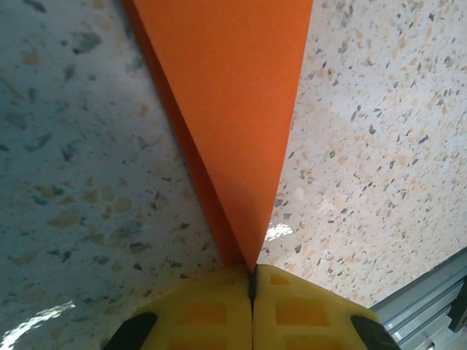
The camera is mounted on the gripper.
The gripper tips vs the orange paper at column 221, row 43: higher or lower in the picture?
lower

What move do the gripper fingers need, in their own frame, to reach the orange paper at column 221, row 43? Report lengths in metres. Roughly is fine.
left 0.01 m, then up 0.07 m, then back 0.00 m

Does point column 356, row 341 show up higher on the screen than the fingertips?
no

